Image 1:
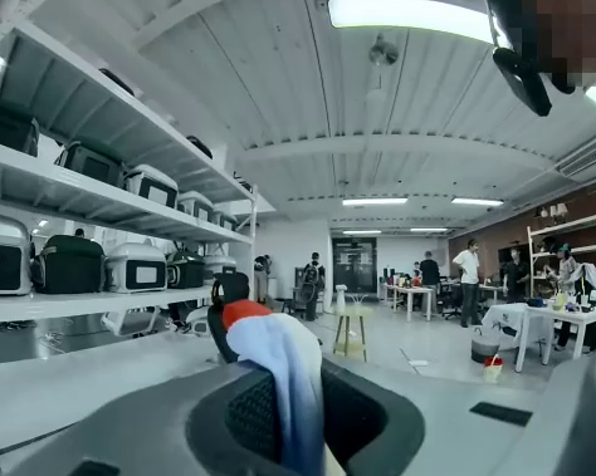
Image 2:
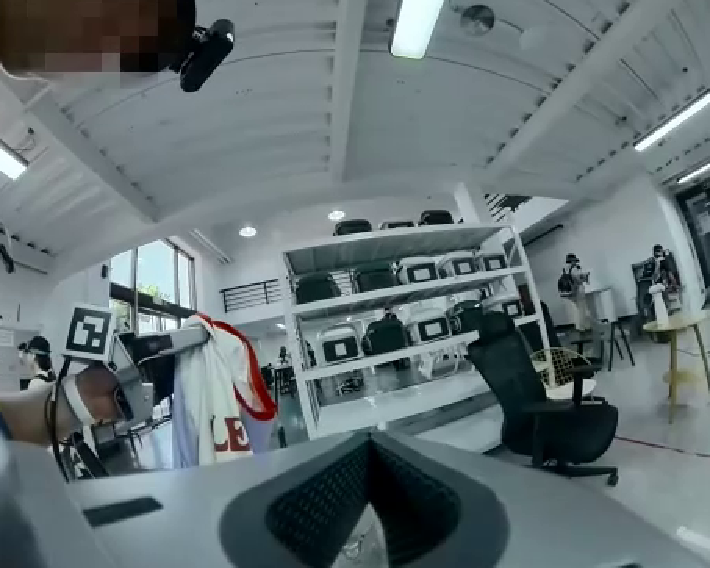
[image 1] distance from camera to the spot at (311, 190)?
Close to 12.4 ft.
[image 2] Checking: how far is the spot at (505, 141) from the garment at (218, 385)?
About 10.9 ft apart.
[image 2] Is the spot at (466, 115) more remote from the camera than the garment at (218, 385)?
Yes
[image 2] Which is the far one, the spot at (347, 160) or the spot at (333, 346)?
Farther: the spot at (347, 160)
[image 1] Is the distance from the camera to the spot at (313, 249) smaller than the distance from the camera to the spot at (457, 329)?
No
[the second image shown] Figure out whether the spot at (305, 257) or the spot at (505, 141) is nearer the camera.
The spot at (305, 257) is closer.
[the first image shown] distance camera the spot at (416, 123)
Maybe 6.4 ft.
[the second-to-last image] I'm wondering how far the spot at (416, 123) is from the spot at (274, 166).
About 6.8 ft, straight-line.
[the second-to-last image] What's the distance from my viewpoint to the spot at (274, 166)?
I'd say 9.7 ft.
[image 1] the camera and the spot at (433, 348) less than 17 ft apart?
Yes
